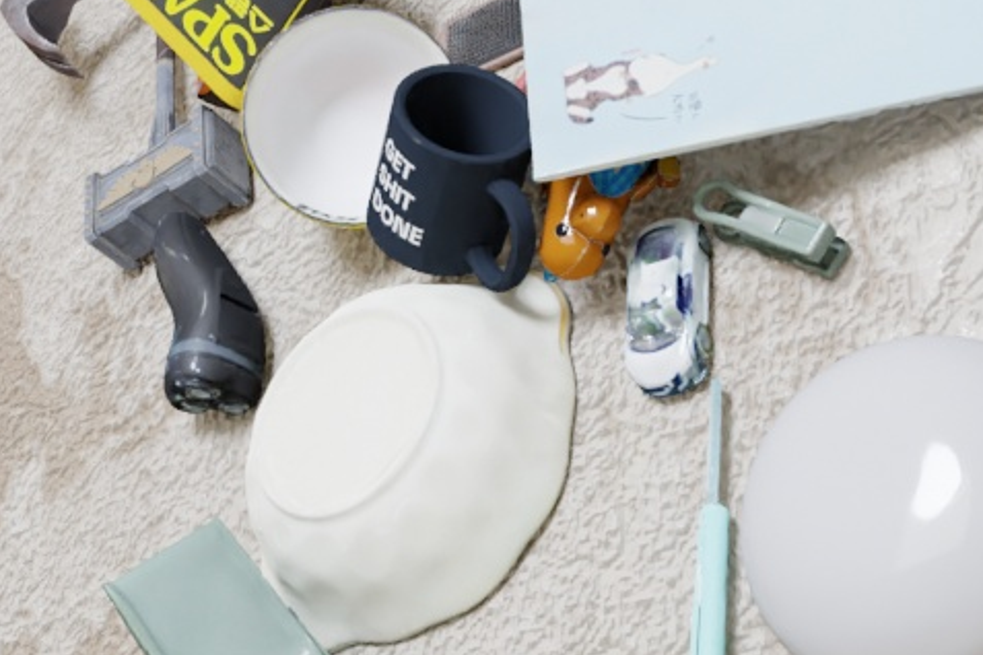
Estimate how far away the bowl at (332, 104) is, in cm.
100.9
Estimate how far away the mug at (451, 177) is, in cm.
90.8
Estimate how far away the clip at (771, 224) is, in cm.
85.1
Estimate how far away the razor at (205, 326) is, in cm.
103.9
